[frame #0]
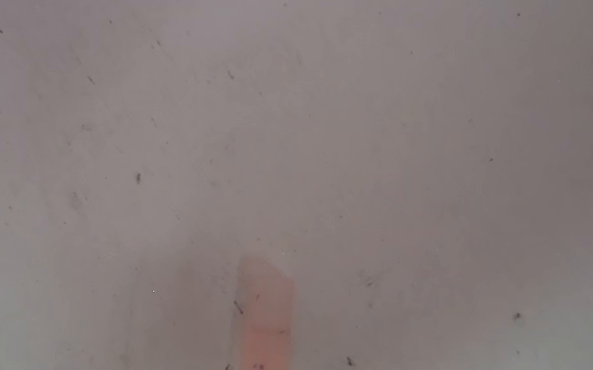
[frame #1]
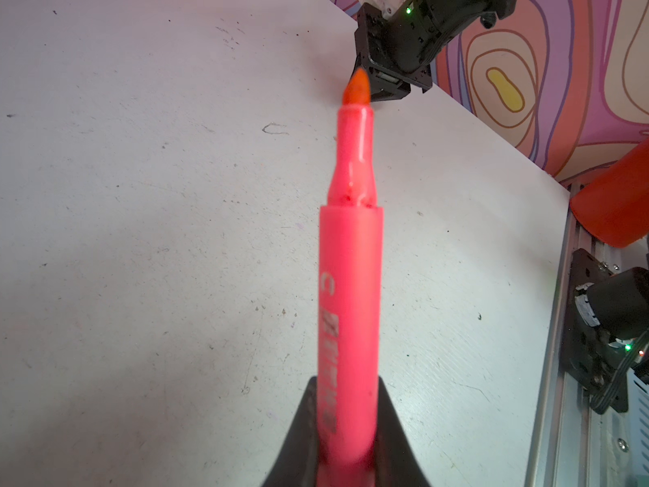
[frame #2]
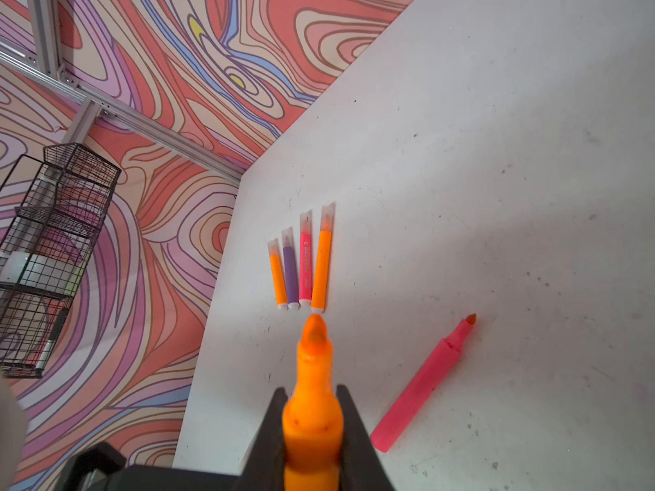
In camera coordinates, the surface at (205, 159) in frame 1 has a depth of 26.8 centimetres.
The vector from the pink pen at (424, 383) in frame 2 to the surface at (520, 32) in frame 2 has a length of 28.0 centimetres.
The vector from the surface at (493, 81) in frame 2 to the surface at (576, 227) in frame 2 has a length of 14.4 centimetres.
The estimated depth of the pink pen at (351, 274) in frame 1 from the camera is 5.8 centimetres.
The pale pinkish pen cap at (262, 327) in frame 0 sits 14.6 centimetres from the camera.
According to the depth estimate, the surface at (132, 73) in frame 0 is 17.2 centimetres from the camera.
